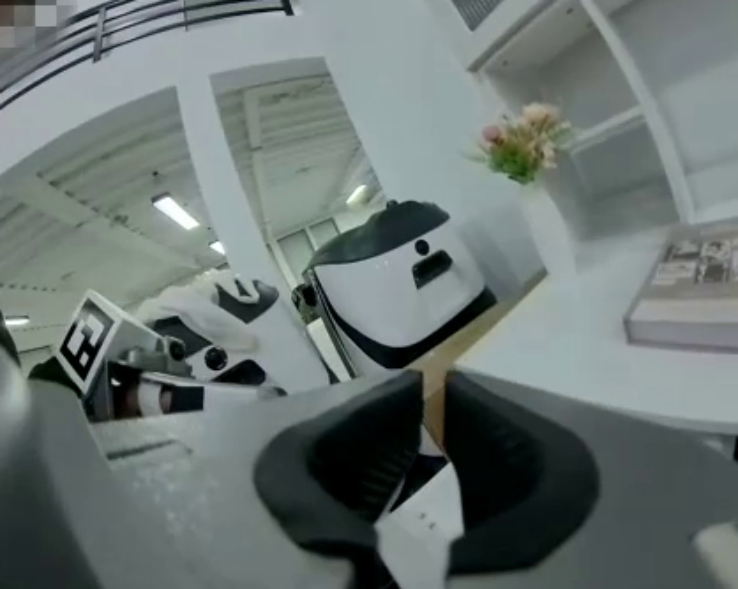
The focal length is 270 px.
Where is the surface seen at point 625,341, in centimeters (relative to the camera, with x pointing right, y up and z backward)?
(29.7, -7.4, -23.0)

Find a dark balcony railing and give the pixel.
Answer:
[131, 13]

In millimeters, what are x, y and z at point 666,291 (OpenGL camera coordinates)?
(336, -17, -192)

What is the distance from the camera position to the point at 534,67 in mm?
462

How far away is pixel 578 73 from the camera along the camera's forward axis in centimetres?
39.2

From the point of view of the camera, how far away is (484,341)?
442 millimetres

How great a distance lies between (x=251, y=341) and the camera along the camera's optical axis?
68.6cm

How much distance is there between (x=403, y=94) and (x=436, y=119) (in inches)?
10.51

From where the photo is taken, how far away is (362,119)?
1.46 metres

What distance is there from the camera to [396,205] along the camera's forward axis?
2.831ft

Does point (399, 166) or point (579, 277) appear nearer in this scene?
point (579, 277)

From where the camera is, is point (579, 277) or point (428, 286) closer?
point (579, 277)

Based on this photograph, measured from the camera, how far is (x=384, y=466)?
97mm

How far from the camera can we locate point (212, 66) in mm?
1256

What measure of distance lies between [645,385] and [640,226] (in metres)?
0.48

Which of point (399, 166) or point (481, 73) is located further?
point (399, 166)

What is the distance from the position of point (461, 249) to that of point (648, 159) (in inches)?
26.24

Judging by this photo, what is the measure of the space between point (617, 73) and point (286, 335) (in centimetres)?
113.2
